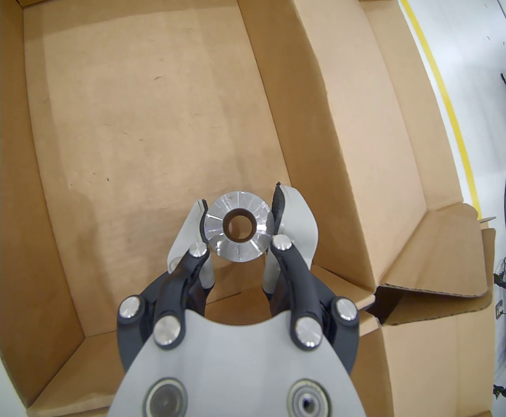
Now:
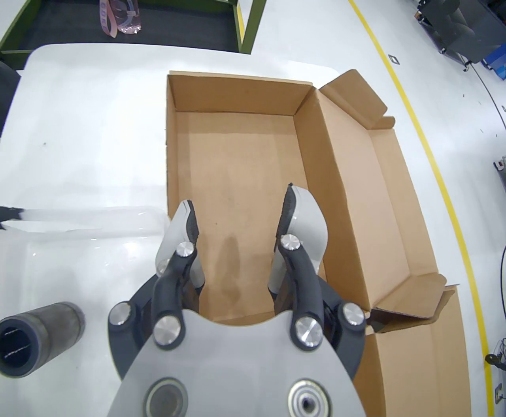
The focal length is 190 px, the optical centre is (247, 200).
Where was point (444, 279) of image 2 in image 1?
[474, 211]
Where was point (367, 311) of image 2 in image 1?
[371, 291]
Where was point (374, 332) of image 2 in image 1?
[380, 325]
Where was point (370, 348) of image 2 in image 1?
[373, 342]
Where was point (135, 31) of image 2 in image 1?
out of view
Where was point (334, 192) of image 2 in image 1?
[303, 85]
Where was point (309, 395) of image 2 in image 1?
on the gripper
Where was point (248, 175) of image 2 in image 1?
[154, 87]
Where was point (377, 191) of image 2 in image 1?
[380, 91]
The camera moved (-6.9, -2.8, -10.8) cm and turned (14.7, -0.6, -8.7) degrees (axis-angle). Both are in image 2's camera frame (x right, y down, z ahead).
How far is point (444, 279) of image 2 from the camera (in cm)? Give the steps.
Same point in image 1: (474, 211)
Lens distortion: too large to triangulate
Estimated depth ≈ 29.2 cm
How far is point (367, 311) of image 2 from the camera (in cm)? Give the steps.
Same point in image 1: (371, 291)
Lens distortion: too large to triangulate
Estimated depth ≈ 20.6 cm
